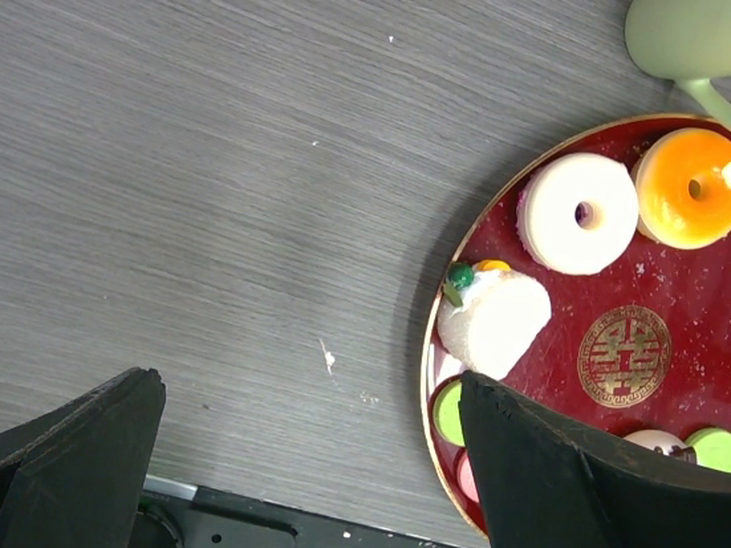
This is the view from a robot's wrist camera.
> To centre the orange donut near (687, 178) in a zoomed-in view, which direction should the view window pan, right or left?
right
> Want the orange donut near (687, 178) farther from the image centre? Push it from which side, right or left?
left
